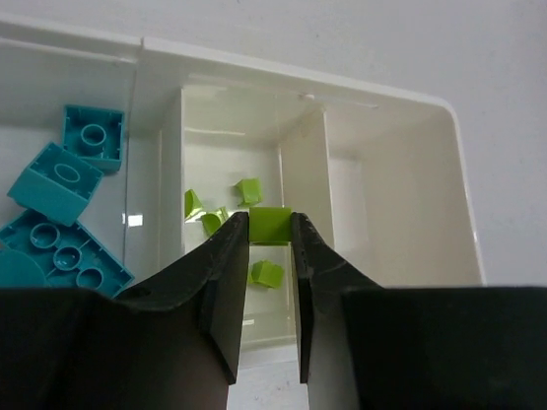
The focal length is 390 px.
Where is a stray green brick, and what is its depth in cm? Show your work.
Pixel: (270, 223)
Edge pixels: (270, 207), (270, 244)
Size in the image = 244 - 207 = 37 px
True size: about 1.4 cm
Distance = focal length * true size / size in the image = 390 * 1.4 / 37 = 14.8 cm
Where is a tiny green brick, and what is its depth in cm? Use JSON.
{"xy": [250, 188], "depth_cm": 25.8}
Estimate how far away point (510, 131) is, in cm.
44.5
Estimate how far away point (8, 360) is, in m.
0.030
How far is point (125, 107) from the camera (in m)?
0.222
